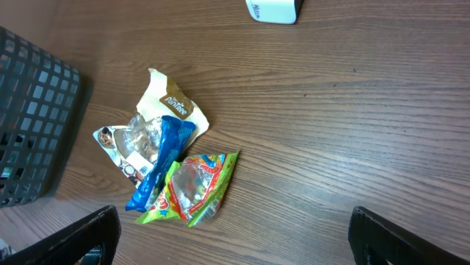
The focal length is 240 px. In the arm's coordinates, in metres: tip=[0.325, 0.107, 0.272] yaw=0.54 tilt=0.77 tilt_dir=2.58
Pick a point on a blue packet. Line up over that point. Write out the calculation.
Blue packet: pixel (178, 129)
Where the gripper would land: (312, 197)
Offset right in the image ~ -0.229 m
Offset up in the image ~ 0.121 m
Image right, in the arm's axes = (cos(yaw), sin(yaw)) = (cos(0.54), sin(0.54)) = (0.858, 0.514)
Image up, in the arm's axes = (-sin(yaw), cos(yaw)) = (-0.514, 0.858)
Move = offset right * image right + offset up * image up = -0.229 * (0.858, 0.514) + 0.121 * (-0.514, 0.858) = (-0.259, -0.014) m
Goal = tip + move = (0.325, 0.107) + (-0.259, -0.014) = (0.066, 0.093) m
Distance to move = sqrt((-0.259)**2 + (-0.014)**2) = 0.259 m
Lined up to begin with (within 0.02 m)? 0.259 >= 0.02, so no
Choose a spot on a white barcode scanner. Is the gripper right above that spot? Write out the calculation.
White barcode scanner: pixel (277, 13)
Where the gripper would land: (312, 197)
Offset right in the image ~ -0.031 m
Offset up in the image ~ 0.304 m
Image right, in the arm's axes = (cos(yaw), sin(yaw)) = (cos(0.54), sin(0.54)) = (0.858, 0.514)
Image up, in the arm's axes = (-sin(yaw), cos(yaw)) = (-0.514, 0.858)
Move = offset right * image right + offset up * image up = -0.031 * (0.858, 0.514) + 0.304 * (-0.514, 0.858) = (-0.183, 0.245) m
Goal = tip + move = (0.325, 0.107) + (-0.183, 0.245) = (0.142, 0.352) m
Distance to move = sqrt((-0.183)**2 + 0.245**2) = 0.306 m
Lined up (within 0.02 m)? 0.306 >= 0.02, so no
